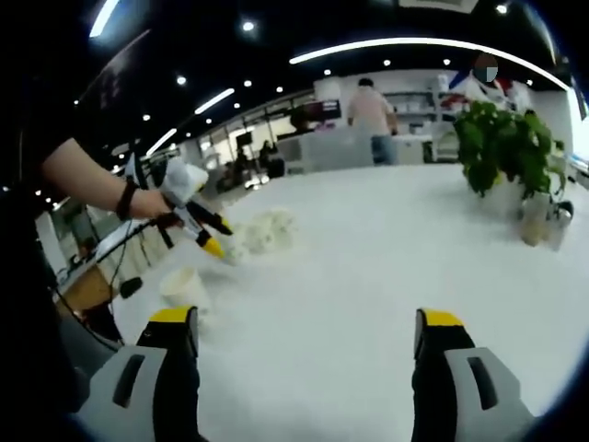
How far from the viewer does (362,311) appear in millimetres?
255

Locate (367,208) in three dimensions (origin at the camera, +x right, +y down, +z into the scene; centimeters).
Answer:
(18.8, -4.7, 56.2)

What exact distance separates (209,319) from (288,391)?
0.180 m

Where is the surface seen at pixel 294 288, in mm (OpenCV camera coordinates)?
(-18, 114, 333)

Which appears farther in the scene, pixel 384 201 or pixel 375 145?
pixel 375 145

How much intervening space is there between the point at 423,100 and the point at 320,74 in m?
2.753

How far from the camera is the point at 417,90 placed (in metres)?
3.324

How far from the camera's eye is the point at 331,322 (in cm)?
25.1

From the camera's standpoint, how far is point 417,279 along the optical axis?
27.5 centimetres

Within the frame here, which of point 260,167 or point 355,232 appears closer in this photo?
point 355,232

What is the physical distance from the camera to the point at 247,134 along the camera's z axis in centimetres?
450.5

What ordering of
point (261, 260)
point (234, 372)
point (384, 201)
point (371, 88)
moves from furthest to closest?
point (371, 88) > point (384, 201) > point (261, 260) > point (234, 372)

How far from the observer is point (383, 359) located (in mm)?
178

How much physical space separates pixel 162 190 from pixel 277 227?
26.7 cm

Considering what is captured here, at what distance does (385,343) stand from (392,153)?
7.884ft

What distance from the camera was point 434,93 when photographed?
312.6 cm

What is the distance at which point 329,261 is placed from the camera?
382mm

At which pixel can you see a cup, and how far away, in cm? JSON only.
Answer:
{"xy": [184, 287], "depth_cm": 22.6}
